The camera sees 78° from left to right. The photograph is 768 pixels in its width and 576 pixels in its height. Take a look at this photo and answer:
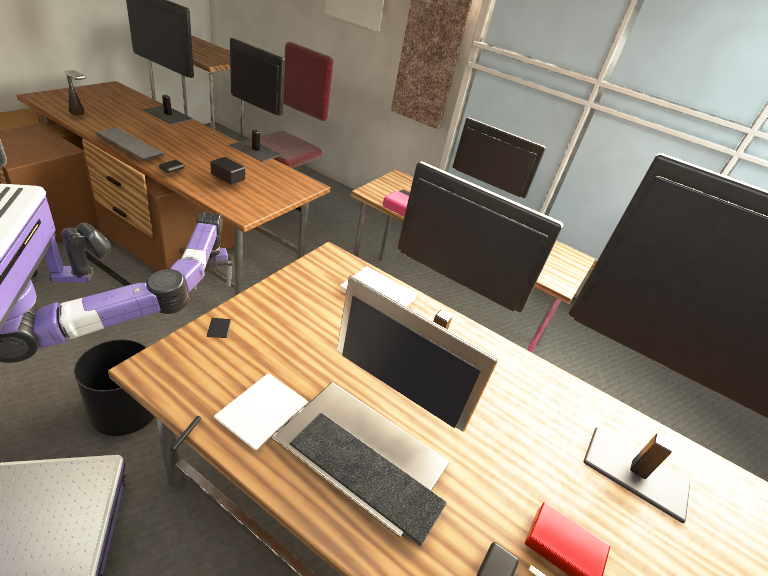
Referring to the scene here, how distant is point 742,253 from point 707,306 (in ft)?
0.58

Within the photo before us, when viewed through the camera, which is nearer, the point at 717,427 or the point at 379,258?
the point at 717,427

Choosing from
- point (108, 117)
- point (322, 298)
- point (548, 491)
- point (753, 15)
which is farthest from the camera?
point (108, 117)

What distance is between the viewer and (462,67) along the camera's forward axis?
3.61 meters

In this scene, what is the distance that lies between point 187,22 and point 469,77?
1927 mm

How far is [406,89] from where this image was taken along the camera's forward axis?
3842 millimetres

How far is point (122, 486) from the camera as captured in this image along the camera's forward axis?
205.1cm

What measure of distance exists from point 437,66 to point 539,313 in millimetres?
2046

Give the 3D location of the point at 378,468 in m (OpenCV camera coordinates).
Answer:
(-0.018, 0.587, 1.545)

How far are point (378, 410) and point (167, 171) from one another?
1.98 meters

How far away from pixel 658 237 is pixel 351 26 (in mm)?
3489

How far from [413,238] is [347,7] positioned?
2.87m

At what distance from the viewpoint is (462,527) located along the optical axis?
58.01 inches

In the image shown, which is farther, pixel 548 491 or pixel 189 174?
pixel 189 174

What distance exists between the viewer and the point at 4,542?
1715 mm

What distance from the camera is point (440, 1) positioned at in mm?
3396

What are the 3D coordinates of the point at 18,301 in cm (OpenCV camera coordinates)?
(-87.3, 3.2, 113.4)

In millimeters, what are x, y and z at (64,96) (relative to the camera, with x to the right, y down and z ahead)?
(-2330, -1396, 3462)

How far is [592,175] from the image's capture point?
329.6 cm

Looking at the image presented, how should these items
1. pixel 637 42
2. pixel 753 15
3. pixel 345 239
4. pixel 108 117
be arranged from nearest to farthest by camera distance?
1. pixel 753 15
2. pixel 637 42
3. pixel 108 117
4. pixel 345 239

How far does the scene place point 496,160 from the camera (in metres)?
2.79

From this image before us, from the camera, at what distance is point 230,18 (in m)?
4.63

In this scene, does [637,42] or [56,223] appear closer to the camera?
[637,42]
